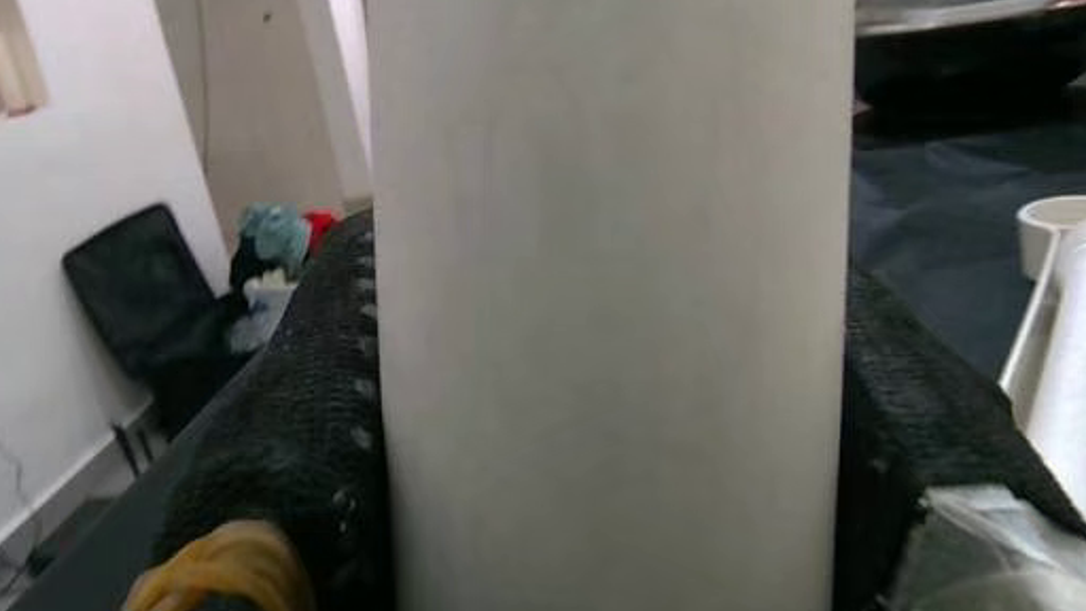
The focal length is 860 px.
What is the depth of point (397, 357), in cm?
6.1
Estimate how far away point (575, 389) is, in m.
0.055
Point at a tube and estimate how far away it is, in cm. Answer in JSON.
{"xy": [609, 221], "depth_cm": 5.3}
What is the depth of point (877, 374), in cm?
6.4
